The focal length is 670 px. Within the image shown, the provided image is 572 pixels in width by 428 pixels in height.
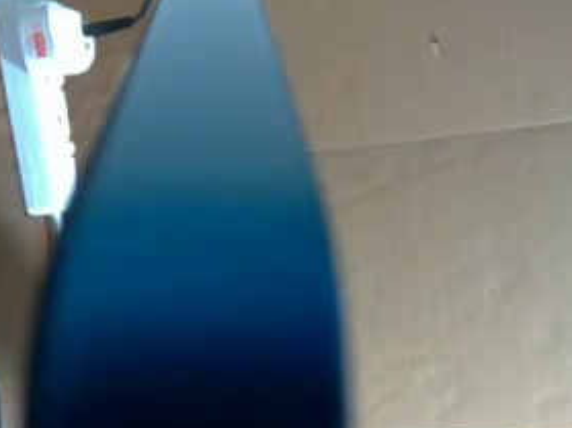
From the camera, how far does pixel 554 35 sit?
852 millimetres

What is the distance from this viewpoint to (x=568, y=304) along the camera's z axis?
89.6 cm

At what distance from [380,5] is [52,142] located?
515 mm

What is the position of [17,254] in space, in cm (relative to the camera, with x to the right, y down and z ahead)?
(-20.0, 3.0, 47.7)

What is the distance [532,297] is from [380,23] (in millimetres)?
404

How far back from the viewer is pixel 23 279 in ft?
1.572

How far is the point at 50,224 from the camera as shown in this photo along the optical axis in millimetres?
534

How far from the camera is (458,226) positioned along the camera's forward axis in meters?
0.899

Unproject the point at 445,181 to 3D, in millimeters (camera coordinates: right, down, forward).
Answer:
(202, -41, 893)

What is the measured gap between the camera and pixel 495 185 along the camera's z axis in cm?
88.6

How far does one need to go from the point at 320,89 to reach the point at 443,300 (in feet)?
1.067

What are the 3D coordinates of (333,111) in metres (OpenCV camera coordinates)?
(0.058, -0.133, 0.896)

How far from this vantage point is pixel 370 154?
0.899m

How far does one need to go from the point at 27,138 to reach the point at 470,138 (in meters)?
0.581

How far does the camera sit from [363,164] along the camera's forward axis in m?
0.902

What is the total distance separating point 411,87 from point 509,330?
1.136 feet

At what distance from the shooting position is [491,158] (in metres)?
0.882
